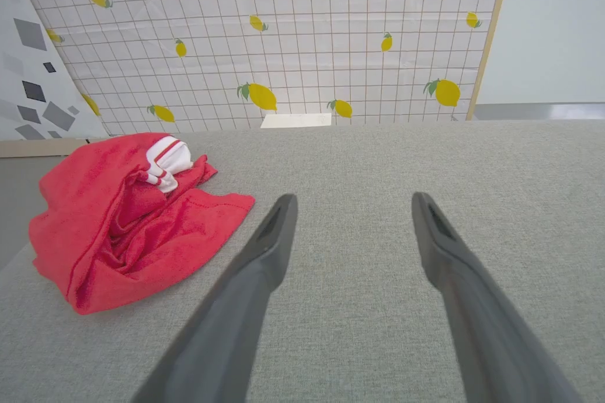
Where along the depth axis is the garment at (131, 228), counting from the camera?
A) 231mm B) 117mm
A)
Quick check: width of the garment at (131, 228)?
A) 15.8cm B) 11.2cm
A)
